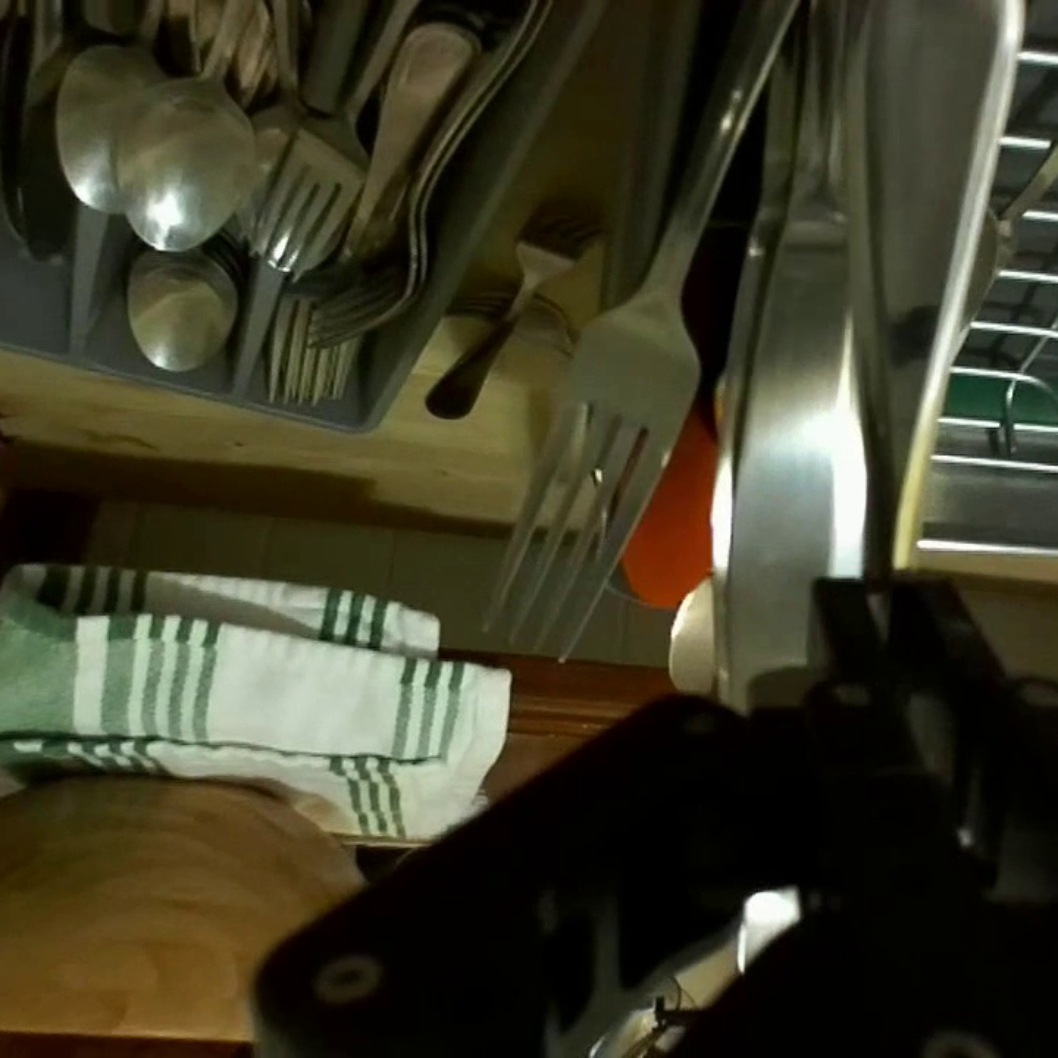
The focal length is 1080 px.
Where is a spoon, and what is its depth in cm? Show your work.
Position in the image: (182, 137)
Edge pixels: (120, 128), (250, 124)
Size in the image = sqrt((250 - 120)^2 + (128 - 124)^2) = 130 px
Real size: about 3.8 cm
Depth = focal length * real size / size in the image = 1080 * 3.8 / 130 = 31.6 cm
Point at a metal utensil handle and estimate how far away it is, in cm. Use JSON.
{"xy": [744, 68], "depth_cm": 18.2}
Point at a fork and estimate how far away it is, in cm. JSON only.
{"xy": [634, 376], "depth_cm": 20.7}
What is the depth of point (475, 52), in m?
0.315
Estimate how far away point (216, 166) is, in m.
0.340
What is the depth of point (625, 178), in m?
0.194
